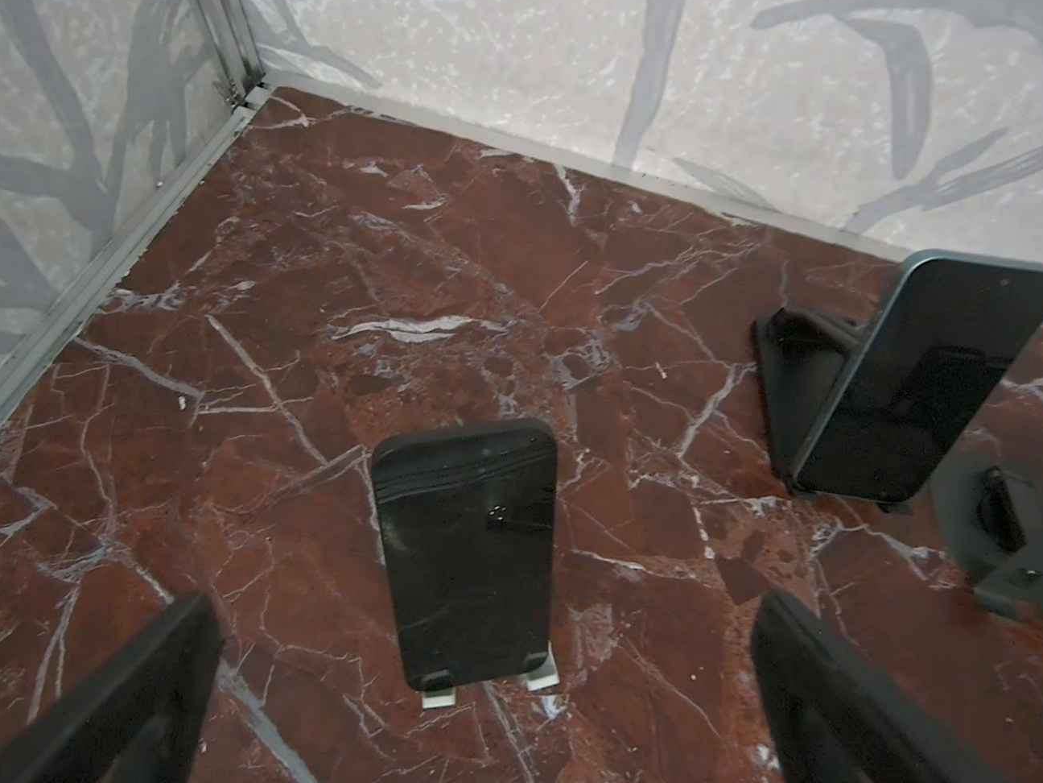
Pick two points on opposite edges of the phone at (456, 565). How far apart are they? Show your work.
Real size ≈ 7.1 cm
Opposite edges: (388, 577), (553, 550)
Size in pixels = sqrt((553 - 388)^2 + (577 - 550)^2) = 167 px
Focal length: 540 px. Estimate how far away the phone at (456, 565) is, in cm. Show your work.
Distance from the camera = focal length * real size / size in pixels = 540 * 7.1 / 167 = 23.0 cm
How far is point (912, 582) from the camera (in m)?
0.318
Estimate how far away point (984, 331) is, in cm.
25.8
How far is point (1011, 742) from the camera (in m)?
0.281
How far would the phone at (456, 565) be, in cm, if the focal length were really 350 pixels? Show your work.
Distance from the camera = focal length * real size / size in pixels = 350 * 7.1 / 167 = 14.9 cm
